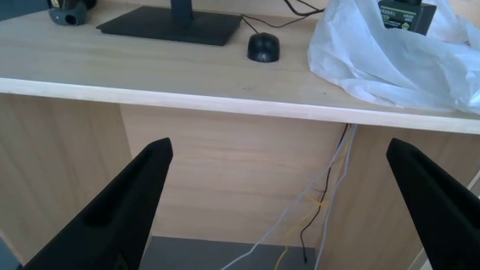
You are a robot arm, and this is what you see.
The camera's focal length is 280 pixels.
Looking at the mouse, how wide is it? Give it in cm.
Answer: 5 centimetres
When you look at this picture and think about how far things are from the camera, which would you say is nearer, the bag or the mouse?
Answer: the bag
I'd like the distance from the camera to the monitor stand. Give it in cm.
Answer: 50 centimetres
